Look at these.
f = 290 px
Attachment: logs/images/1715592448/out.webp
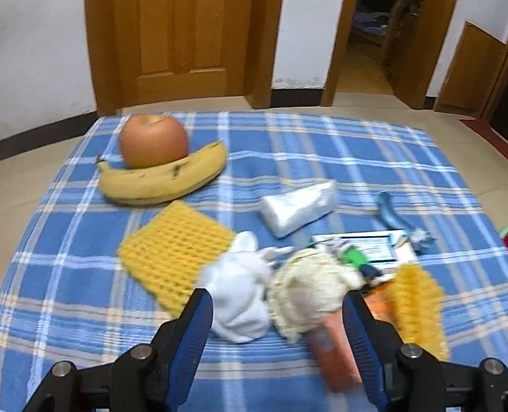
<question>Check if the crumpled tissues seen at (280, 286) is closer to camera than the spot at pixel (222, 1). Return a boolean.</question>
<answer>True</answer>
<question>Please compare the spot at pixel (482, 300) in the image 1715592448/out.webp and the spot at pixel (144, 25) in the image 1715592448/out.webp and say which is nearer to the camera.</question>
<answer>The spot at pixel (482, 300) in the image 1715592448/out.webp.</answer>
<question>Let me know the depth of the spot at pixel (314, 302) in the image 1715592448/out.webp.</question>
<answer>15.8cm.</answer>
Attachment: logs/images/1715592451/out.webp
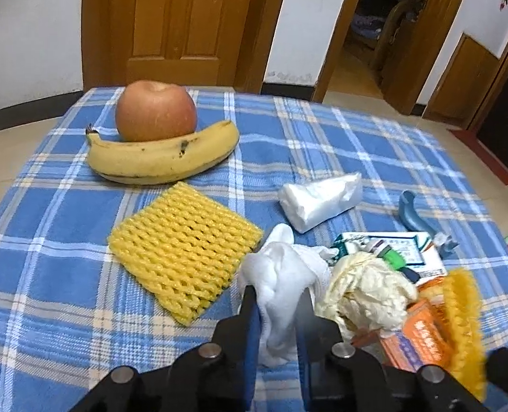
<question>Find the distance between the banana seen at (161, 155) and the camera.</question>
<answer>21.2cm.</answer>
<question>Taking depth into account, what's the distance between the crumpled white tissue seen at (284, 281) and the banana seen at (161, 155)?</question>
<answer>15.0cm.</answer>
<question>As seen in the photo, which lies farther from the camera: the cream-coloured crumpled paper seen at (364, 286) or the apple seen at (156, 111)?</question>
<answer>The apple.</answer>
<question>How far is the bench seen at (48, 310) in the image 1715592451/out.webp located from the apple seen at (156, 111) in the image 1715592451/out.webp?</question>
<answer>16.9cm.</answer>
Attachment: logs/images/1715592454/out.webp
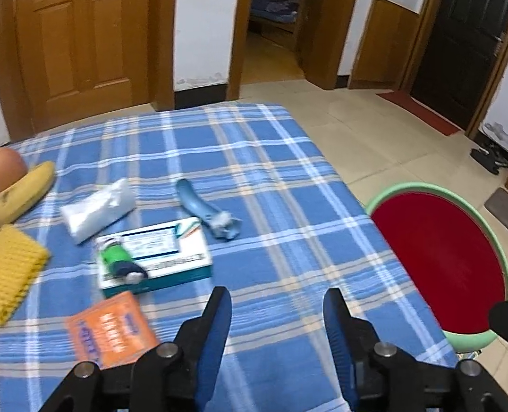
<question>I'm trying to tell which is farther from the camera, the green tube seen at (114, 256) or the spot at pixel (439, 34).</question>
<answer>The spot at pixel (439, 34).</answer>
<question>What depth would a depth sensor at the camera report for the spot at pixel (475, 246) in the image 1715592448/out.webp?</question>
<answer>25.3cm.</answer>
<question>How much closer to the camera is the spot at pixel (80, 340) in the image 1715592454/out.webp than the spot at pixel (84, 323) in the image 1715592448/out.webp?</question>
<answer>5.0cm.</answer>
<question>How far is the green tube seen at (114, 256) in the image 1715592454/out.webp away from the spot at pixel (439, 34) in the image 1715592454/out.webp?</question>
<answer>311.6cm.</answer>
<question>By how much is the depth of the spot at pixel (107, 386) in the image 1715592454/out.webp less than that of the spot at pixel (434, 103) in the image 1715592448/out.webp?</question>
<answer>196.3cm.</answer>
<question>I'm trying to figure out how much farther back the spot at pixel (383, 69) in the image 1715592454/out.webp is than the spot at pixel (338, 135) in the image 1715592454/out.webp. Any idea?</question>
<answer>70.7cm.</answer>
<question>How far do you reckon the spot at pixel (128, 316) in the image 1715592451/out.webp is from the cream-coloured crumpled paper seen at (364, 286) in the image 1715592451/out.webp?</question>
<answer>13.4cm.</answer>
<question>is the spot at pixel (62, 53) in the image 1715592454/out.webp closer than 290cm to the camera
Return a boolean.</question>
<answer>True</answer>
